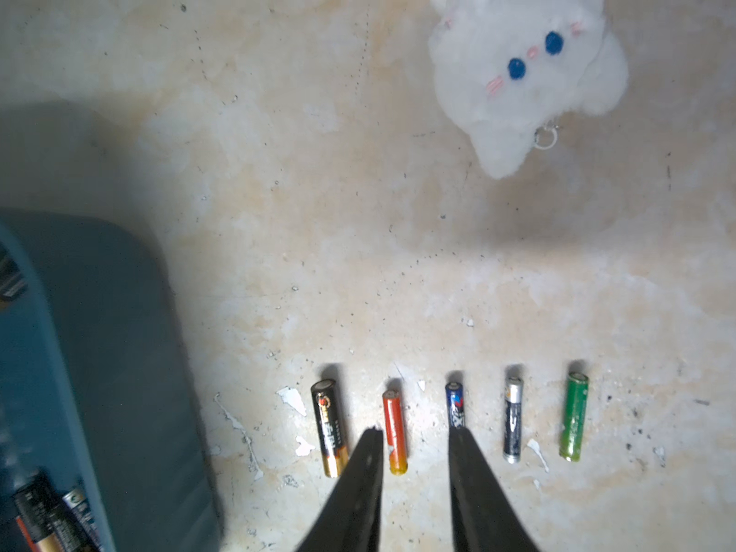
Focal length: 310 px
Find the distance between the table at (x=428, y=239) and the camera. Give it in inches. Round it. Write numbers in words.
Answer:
six inches
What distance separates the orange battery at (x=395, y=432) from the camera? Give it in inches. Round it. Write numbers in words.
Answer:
seven inches
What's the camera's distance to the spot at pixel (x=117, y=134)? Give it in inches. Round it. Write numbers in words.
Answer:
eight inches
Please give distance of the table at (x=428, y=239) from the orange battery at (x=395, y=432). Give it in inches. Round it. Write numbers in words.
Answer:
four inches
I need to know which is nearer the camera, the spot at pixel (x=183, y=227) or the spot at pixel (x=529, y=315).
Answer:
the spot at pixel (x=529, y=315)
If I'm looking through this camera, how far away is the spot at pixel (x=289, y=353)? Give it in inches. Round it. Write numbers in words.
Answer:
seven inches
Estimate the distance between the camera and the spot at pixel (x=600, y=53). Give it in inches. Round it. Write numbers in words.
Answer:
four inches
